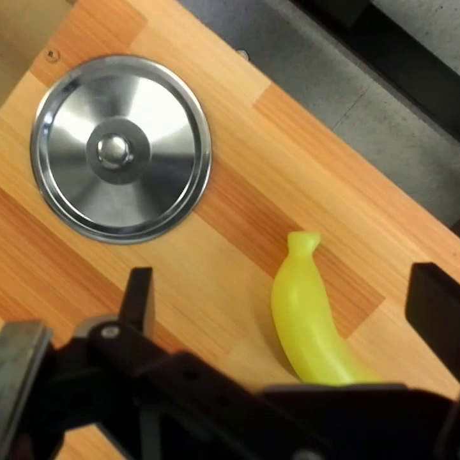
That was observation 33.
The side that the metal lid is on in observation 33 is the left.
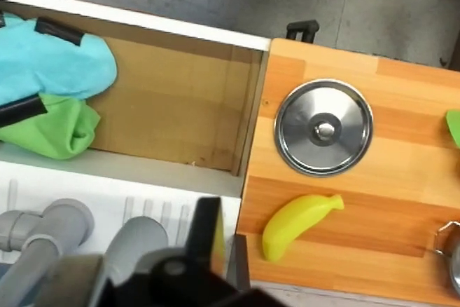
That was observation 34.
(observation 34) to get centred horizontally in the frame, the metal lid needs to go left.
